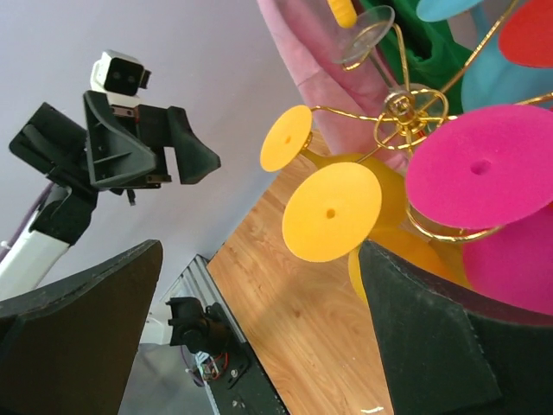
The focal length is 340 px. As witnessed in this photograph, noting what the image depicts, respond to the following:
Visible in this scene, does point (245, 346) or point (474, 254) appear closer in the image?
point (474, 254)

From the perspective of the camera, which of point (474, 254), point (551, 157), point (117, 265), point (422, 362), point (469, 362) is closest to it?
point (469, 362)

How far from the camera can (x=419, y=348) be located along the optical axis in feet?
0.301

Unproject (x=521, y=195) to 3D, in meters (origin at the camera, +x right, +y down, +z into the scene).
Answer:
(0.109, -0.004, 0.147)

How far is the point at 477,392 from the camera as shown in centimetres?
6.8

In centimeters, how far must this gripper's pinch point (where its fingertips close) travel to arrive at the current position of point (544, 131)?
14.3

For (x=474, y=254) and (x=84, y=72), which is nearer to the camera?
(x=474, y=254)

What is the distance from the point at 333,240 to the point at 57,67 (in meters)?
0.708

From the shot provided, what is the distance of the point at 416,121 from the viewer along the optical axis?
9.81 inches

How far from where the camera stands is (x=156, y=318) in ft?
1.956

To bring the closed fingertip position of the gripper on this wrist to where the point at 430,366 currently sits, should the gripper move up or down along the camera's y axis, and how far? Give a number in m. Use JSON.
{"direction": "down", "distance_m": 0.021}

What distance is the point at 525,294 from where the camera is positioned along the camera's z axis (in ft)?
0.668

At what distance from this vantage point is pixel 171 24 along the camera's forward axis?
0.720 metres

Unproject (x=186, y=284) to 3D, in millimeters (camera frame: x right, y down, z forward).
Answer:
(-243, 220, 929)

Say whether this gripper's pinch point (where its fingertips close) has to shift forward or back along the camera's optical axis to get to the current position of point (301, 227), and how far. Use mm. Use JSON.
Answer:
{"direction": "forward", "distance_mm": 87}

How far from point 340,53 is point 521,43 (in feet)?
0.560

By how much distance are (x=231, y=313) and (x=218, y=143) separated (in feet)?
1.382

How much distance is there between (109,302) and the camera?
0.104 metres

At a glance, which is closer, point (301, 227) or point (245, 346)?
point (301, 227)

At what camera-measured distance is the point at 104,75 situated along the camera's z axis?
0.356 metres

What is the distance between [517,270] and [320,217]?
0.408 feet

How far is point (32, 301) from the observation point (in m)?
0.081

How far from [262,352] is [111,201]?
49.8cm

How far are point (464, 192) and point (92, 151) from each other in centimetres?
31.1

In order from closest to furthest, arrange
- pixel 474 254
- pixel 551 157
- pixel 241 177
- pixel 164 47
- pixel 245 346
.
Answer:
pixel 551 157
pixel 474 254
pixel 245 346
pixel 164 47
pixel 241 177

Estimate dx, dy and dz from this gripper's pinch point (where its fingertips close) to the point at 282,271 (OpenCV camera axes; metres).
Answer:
(0.026, 0.120, 0.567)

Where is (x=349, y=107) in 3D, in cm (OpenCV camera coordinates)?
(8.3, -10.8, 37.0)
